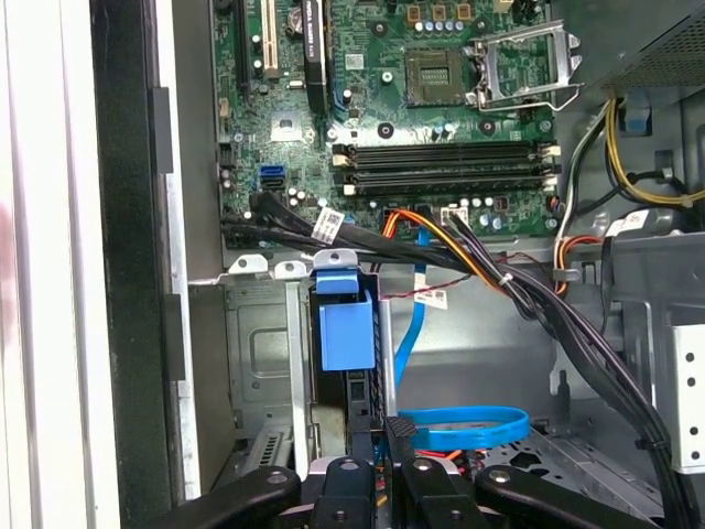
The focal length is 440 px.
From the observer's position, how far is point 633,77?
27.5 centimetres

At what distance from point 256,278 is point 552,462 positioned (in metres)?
0.231

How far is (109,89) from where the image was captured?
0.500 feet

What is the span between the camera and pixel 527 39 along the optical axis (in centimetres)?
31.6

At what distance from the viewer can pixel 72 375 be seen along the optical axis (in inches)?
12.67

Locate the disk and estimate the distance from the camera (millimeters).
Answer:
(344,332), 172 millimeters

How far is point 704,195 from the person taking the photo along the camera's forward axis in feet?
0.907

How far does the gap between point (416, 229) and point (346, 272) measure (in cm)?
14.3

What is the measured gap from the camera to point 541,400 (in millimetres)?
335

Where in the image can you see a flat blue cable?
[465,439]

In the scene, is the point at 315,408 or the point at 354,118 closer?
the point at 315,408

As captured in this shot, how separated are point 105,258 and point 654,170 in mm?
374

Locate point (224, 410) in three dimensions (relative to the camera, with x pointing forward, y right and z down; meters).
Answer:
(0.285, -0.082, 0.092)

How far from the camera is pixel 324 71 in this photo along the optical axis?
246 mm

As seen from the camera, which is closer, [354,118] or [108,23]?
[108,23]

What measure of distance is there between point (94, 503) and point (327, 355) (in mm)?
275

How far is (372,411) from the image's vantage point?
18.2 cm

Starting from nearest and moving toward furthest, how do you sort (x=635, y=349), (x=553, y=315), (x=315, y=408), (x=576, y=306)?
(x=315, y=408), (x=553, y=315), (x=576, y=306), (x=635, y=349)

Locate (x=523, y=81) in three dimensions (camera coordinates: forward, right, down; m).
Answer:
(0.317, 0.127, -0.138)
